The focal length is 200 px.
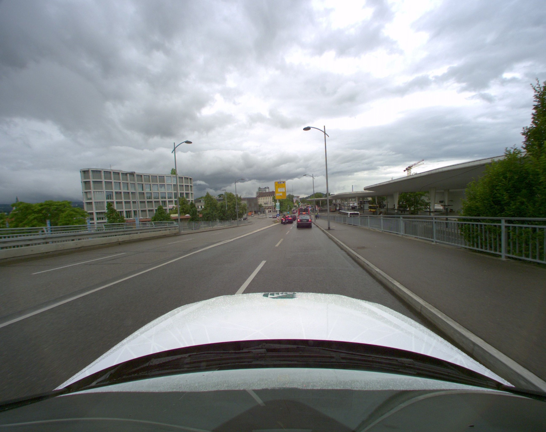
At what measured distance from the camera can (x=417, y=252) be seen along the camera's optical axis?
6.23 meters

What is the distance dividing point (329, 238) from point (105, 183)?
90423 millimetres

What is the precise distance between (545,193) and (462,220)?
2.16 meters

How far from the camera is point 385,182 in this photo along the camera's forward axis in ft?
78.7

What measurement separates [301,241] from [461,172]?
39.6 ft

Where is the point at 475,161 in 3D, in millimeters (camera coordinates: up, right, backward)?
(3101, 11773, -12106)

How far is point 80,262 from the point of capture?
285 inches

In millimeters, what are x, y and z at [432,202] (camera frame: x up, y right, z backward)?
(1357, 17854, -23372)

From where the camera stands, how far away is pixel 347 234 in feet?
40.4

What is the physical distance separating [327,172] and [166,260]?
13.9 m

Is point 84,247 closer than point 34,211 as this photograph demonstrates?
Yes

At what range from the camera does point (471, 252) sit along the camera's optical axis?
5.70 meters

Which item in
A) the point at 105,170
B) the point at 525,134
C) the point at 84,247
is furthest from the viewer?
the point at 105,170

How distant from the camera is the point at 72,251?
32.1 ft

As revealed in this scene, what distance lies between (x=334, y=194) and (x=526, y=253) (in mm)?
58960

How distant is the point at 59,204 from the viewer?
45.6m

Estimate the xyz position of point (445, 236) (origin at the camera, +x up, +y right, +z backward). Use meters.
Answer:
(-0.72, 5.63, -6.81)

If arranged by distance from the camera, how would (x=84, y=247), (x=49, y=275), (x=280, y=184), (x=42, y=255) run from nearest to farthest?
(x=49, y=275) < (x=42, y=255) < (x=84, y=247) < (x=280, y=184)

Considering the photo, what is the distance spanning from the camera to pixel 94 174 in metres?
71.7

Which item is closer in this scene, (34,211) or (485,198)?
(485,198)

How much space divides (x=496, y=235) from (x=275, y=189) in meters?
39.2

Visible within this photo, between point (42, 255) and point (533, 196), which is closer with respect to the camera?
point (533, 196)

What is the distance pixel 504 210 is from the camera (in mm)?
4759
